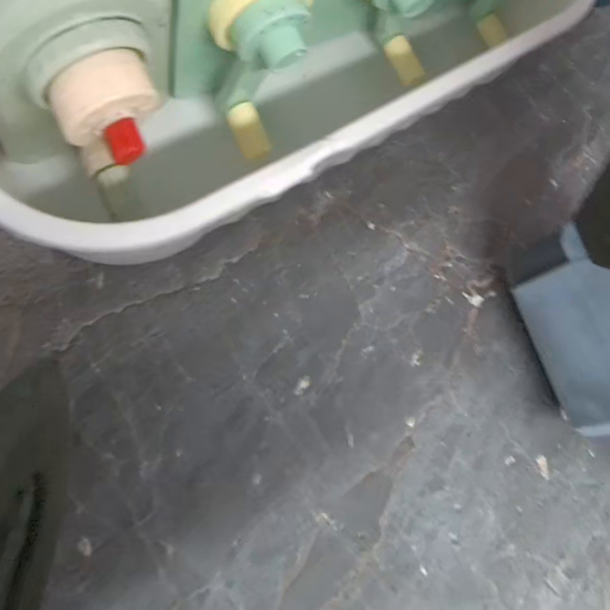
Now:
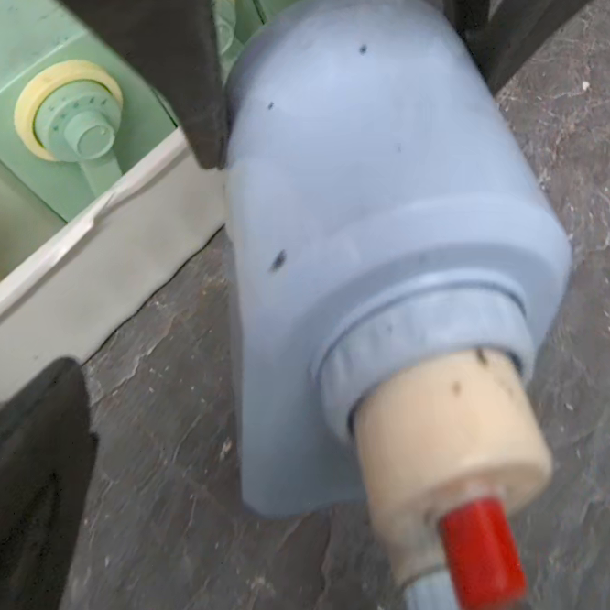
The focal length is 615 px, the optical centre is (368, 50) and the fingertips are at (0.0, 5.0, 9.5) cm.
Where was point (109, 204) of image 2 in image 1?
[328, 155]
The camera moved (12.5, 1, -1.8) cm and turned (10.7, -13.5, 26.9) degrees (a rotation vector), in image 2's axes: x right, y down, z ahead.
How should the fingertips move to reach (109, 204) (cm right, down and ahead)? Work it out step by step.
Same point in image 1: (328, 155)
Lens distortion: small
With the camera's turn undone = (328, 155) rotated by (-10.7, 13.5, -26.9) degrees = (555, 251)
Disparity in x = 555 − 109 = 446 px
Pixels from centre = 555 − 368 = 187 px
Depth = (focal length × move right − pixels from centre × move ahead) ÷ disparity = (615 × 12.5 − 187 × (-1.8)) ÷ 446 = (7687.5 − (-336.6)) ÷ 446 = 8024.1 ÷ 446 = 18.0 cm
Right of the camera ≈ -7.6 cm
Down from the camera ≈ 4.2 cm
From the fingertips = (right, down, depth) − fingertips = (-7.6, 4.2, 18.0) − (0.0, 5.0, 9.5) = (-7.6, -0.8, 8.5) cm
Between the fingers? no
